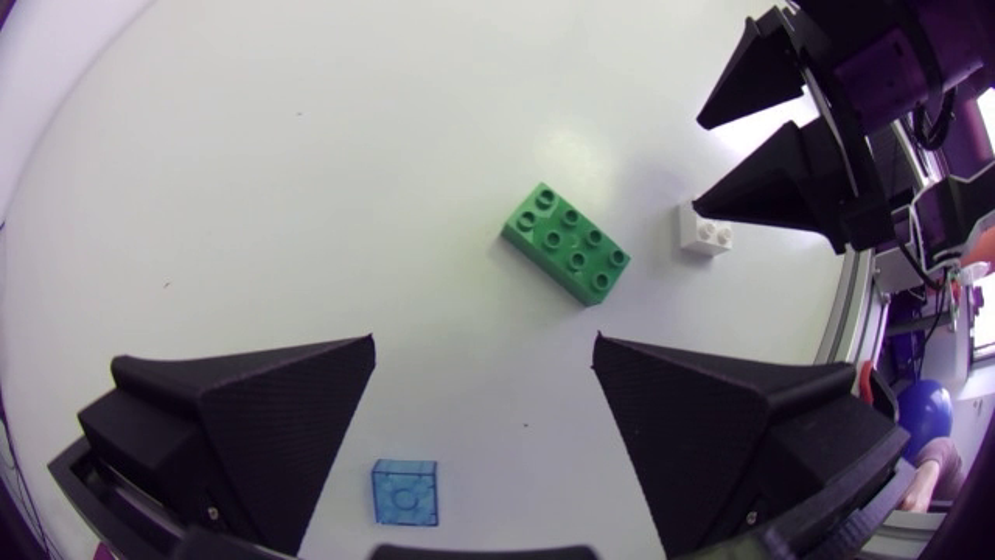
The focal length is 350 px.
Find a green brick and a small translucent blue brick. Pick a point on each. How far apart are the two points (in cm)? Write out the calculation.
Green brick: at (551, 232), depth ≈ 17.1 cm
Small translucent blue brick: at (406, 504), depth ≈ 13.4 cm
Gap across the image ≈ 14.7 cm
Depth gap = 17.1 - 13.4 = 3.7 cm
Distance = √(gap across the image² + depth gap²) = √(14.7² + 3.7²) = 15.2 cm
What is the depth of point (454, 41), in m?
0.224
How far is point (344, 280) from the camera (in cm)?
17.7
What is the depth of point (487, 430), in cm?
16.5
